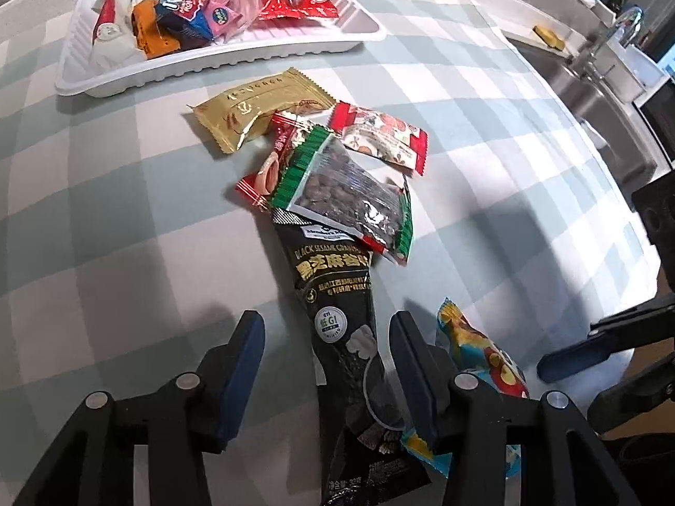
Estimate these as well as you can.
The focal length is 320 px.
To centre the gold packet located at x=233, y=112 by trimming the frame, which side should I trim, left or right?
right
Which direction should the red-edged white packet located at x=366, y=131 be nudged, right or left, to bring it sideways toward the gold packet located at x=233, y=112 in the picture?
left
